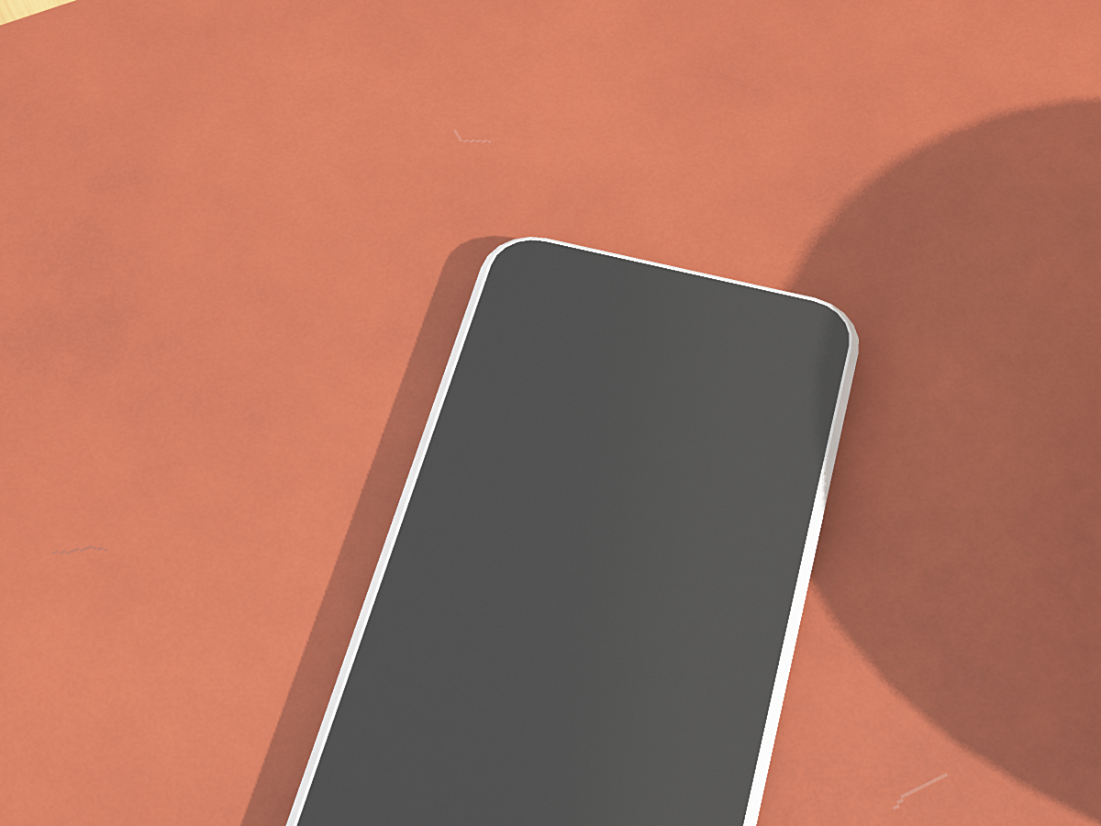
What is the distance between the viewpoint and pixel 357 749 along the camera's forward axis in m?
0.329

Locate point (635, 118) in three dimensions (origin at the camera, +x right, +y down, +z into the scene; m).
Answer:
(0.017, -0.060, 0.414)

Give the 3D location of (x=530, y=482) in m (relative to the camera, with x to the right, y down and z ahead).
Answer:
(-0.004, 0.012, 0.357)

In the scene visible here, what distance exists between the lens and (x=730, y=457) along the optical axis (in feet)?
1.185

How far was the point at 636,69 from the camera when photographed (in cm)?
42.1

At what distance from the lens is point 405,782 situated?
0.327 meters

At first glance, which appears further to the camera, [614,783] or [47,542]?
[47,542]

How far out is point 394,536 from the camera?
351 mm

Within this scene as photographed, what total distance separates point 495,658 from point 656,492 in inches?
1.69

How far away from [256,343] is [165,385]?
0.062ft

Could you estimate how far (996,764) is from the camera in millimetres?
339

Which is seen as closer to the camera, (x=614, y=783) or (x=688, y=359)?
(x=614, y=783)

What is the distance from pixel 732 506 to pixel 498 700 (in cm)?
5.6

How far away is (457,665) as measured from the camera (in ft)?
1.109

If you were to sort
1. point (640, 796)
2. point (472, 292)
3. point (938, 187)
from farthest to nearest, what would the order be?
point (938, 187), point (472, 292), point (640, 796)

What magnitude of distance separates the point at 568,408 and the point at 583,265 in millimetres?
33

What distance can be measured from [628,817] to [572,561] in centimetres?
4.7

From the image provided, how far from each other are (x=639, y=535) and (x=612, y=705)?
0.107ft

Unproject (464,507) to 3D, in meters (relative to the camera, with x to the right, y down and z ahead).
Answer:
(-0.015, 0.017, 0.354)

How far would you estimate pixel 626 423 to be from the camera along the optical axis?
1.196 feet

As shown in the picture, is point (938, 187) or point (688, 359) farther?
point (938, 187)

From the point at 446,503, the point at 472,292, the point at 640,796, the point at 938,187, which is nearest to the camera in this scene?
the point at 640,796

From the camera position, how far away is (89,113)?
0.412 meters
